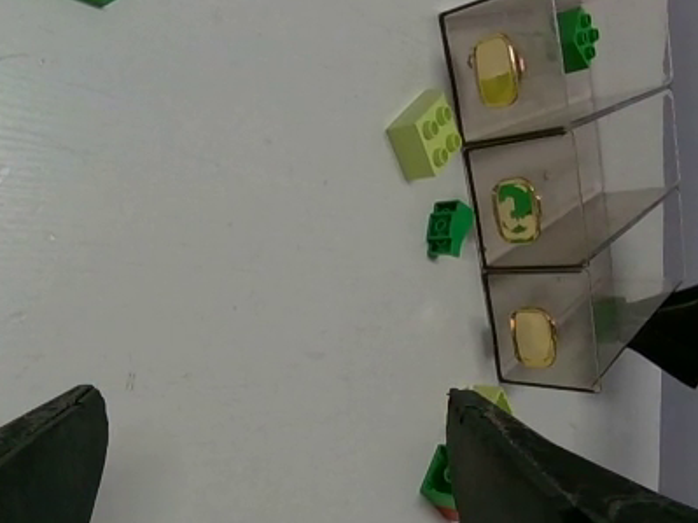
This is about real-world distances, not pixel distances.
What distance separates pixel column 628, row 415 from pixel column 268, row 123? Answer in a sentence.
The distance separating pixel column 628, row 415 and pixel column 268, row 123 is roughly 509 millimetres.

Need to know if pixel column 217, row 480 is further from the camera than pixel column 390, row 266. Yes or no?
no

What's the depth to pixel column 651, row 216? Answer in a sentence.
In this image, the depth of pixel column 651, row 216 is roughly 648 millimetres.

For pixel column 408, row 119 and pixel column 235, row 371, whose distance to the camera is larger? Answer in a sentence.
Of pixel column 408, row 119 and pixel column 235, row 371, the camera is farther from pixel column 408, row 119.

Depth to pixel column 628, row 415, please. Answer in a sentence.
From where the picture was taken, pixel column 628, row 415 is about 661 millimetres away.

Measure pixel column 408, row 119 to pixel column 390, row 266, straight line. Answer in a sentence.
In the real scene, pixel column 408, row 119 and pixel column 390, row 266 are separated by 77 millimetres, point to point.

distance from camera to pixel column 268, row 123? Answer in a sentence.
Pixel column 268, row 123 appears at a camera distance of 308 millimetres.

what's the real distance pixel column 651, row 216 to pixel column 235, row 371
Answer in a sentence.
Going straight from pixel column 651, row 216 to pixel column 235, row 371 covers 492 millimetres.

